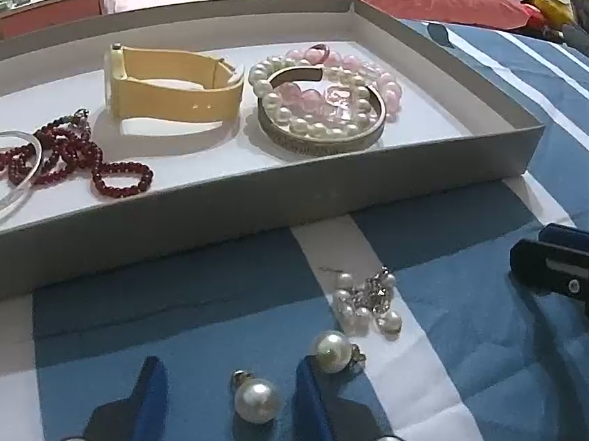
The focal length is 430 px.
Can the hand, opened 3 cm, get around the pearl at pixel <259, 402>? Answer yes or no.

Yes.

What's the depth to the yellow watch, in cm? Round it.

About 19 cm.

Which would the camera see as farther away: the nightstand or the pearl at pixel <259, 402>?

The nightstand, by depth.

